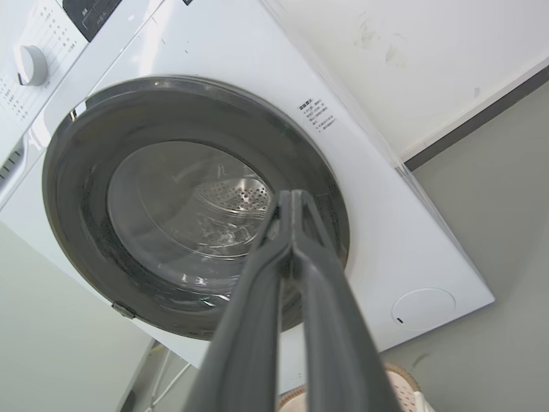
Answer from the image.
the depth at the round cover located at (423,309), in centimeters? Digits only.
57.0
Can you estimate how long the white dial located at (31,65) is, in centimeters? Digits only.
5.4
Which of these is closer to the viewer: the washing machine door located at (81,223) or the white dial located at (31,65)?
white dial
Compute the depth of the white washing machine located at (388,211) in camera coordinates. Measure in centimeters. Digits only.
48.0
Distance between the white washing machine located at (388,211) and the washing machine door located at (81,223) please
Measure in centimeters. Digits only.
50.3
